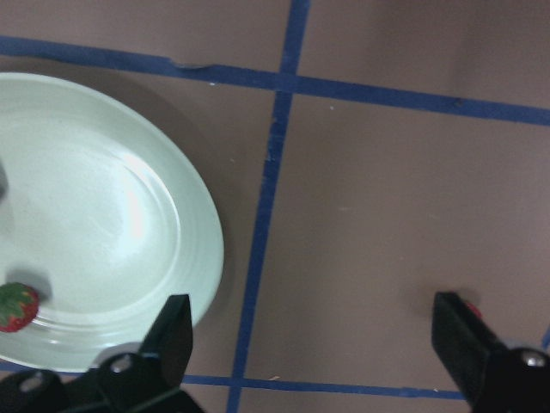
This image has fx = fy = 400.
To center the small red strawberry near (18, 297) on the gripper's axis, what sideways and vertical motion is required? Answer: left: 17.7 cm; down: 3.6 cm
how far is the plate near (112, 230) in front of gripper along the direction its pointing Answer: 8.9 cm
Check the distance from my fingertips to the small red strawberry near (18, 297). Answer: 19.8 cm
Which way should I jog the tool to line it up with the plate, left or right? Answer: left
